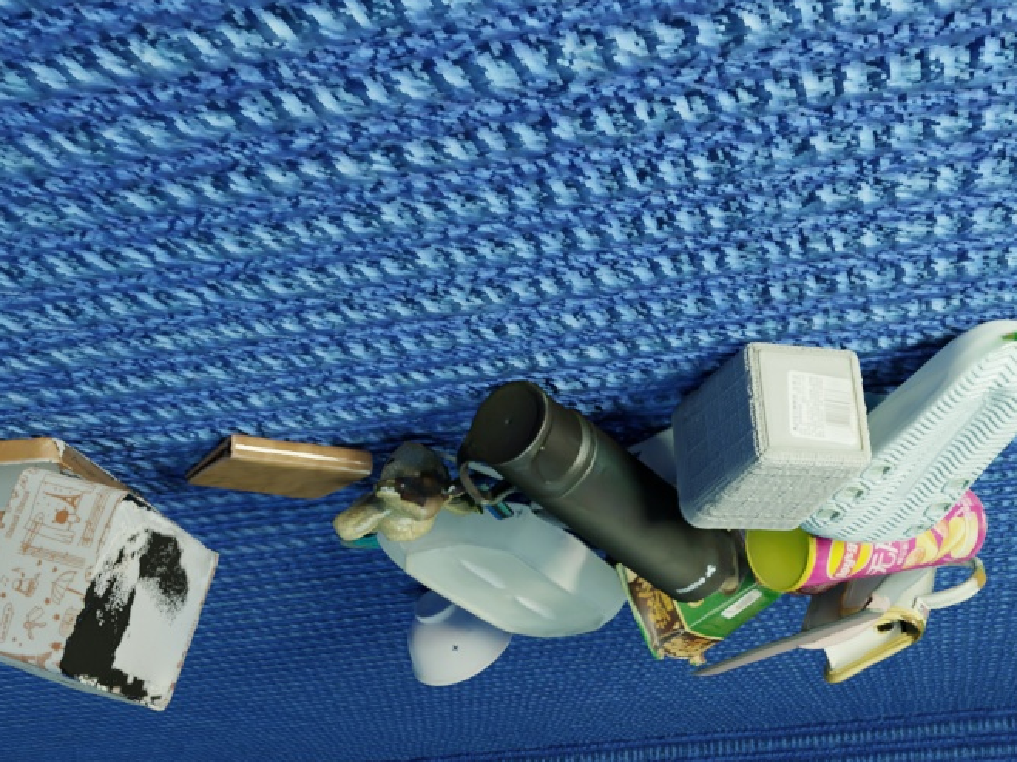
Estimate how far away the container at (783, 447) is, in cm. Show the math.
Opposite edges: (673, 435), (868, 435)
Real span parallel to the image plane ≈ 12.4 cm
Apparent span = 868 - 673 = 195 px
Focal length ≈ 1420 px
Distance = focal length · real span / apparent span = 1420 · 12.4 / 195 = 90.3 cm
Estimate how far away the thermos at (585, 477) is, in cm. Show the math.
Opposite edges: (477, 407), (737, 582)
Real span parallel to the image plane ≈ 21.6 cm
Apparent span = √((737 - 477)² + (582 - 407)²) = 313 px
Distance = focal length · real span / apparent span = 1420 · 21.6 / 313 = 98.0 cm
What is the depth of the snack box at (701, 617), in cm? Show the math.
Opposite edges: (623, 583), (780, 593)
Real span parallel to the image plane ≈ 13.3 cm
Apparent span = √((780 - 623)² + (593 - 583)²) = 157 px
Distance = focal length · real span / apparent span = 1420 · 13.3 / 157 = 120.3 cm
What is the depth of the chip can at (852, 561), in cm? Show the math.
Opposite edges: (749, 567), (987, 525)
Real span parallel to the image plane ≈ 19.3 cm
Apparent span = √((987 - 749)² + (567 - 525)²) = 242 px
Distance = focal length · real span / apparent span = 1420 · 19.3 / 242 = 113.2 cm
